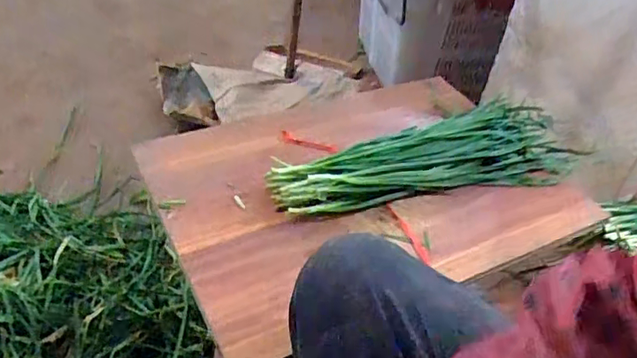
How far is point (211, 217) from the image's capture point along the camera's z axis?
0.667m

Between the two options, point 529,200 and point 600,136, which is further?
point 600,136

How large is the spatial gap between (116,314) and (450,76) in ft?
3.560

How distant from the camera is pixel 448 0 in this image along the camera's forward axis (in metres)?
1.229

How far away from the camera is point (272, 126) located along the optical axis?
816 mm

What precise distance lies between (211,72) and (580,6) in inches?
31.26

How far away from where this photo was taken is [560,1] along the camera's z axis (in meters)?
1.009

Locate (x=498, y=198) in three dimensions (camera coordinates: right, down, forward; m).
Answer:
(0.243, 0.027, 0.745)

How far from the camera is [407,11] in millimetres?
1220

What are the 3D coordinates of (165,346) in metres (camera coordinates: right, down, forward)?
(-0.220, 0.241, 0.795)

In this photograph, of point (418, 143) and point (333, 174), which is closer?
point (333, 174)

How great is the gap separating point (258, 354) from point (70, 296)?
367 mm

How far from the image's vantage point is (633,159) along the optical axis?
3.050ft

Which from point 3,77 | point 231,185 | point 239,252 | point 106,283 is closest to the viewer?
point 239,252

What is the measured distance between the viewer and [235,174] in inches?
30.02

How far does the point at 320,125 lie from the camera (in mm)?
862

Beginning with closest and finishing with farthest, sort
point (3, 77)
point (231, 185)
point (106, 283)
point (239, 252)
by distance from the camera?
point (239, 252) < point (231, 185) < point (106, 283) < point (3, 77)

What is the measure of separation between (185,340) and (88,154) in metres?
0.595

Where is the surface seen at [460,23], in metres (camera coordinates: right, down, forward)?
(0.342, -0.374, 1.327)

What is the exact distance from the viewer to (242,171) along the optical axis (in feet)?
2.508

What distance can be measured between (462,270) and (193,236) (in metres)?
0.323

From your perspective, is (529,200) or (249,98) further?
(249,98)

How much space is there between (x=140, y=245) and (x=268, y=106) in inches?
18.92
